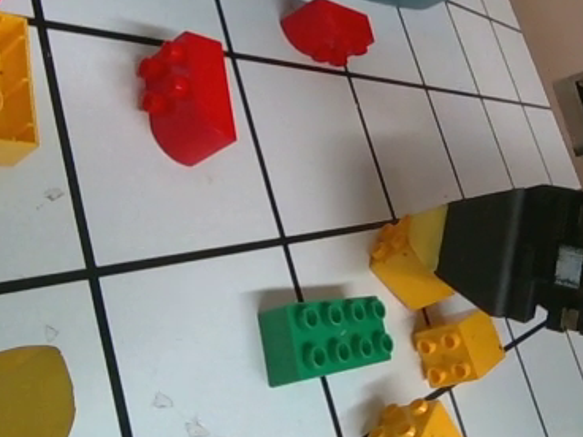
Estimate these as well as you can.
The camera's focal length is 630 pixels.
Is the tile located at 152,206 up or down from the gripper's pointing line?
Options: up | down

down

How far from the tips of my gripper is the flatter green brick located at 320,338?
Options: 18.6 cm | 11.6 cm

18.6 cm

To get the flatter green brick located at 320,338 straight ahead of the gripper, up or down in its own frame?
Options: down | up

down

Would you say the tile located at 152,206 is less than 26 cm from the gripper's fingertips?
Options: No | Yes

Yes

